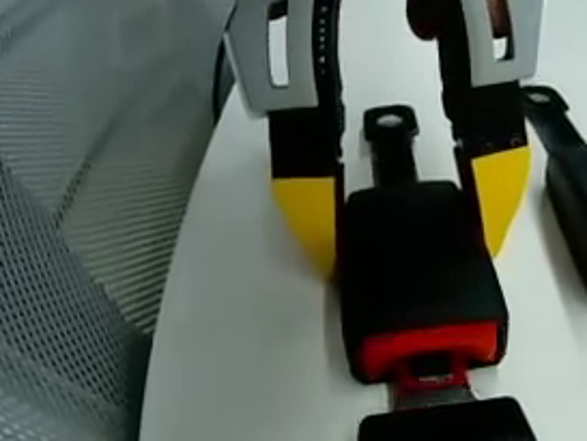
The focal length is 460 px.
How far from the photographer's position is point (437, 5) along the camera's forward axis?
0.445 ft

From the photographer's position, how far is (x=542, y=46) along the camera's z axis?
0.30 m

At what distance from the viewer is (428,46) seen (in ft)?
1.05

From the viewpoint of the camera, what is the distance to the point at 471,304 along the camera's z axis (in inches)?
5.11

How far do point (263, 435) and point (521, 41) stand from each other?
157 millimetres

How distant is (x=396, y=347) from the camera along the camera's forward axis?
134 millimetres

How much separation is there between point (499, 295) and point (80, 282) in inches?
6.78

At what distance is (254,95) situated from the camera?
14.4 centimetres

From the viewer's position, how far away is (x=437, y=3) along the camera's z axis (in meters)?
0.14

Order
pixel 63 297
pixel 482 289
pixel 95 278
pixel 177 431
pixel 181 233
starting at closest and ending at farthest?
pixel 482 289 → pixel 177 431 → pixel 63 297 → pixel 95 278 → pixel 181 233

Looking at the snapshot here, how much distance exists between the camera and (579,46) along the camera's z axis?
29.1 centimetres

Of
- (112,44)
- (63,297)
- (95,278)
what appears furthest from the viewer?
(112,44)

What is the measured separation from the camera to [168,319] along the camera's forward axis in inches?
7.52

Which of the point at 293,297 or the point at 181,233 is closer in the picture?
the point at 293,297

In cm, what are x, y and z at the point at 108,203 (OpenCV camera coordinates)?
(-9.8, -1.1, 22.6)

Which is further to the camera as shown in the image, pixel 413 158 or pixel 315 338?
pixel 413 158

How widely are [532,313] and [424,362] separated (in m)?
0.05

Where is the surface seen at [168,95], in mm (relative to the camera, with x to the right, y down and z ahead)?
(-92, -87, 308)

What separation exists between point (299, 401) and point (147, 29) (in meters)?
0.27

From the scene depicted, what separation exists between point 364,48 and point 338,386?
0.878 feet

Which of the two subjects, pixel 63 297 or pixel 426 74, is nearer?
pixel 63 297

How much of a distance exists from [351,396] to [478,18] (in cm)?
13.1

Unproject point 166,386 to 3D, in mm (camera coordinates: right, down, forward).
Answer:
(-54, 62, 168)
